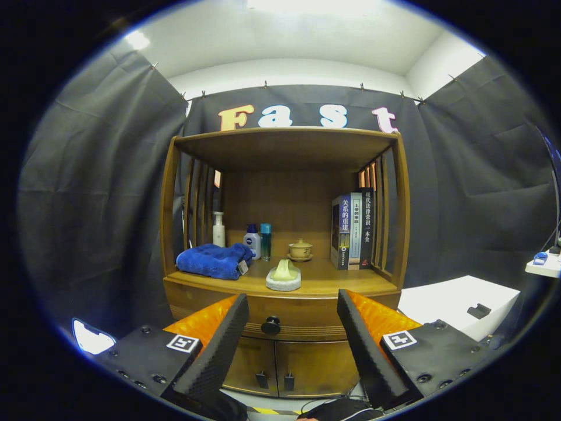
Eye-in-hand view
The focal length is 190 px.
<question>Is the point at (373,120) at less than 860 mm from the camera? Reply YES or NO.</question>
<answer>NO</answer>
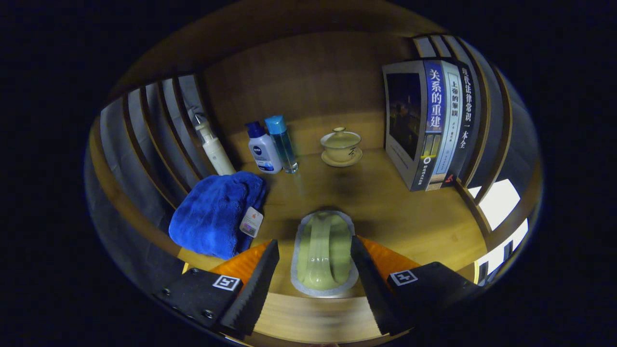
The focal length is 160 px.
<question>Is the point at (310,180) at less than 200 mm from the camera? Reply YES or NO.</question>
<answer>NO</answer>
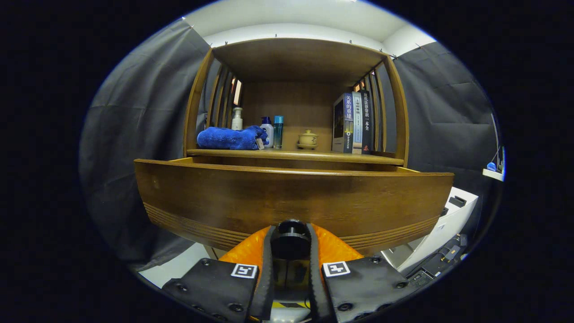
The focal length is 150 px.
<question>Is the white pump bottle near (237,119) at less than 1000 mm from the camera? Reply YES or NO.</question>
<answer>YES</answer>
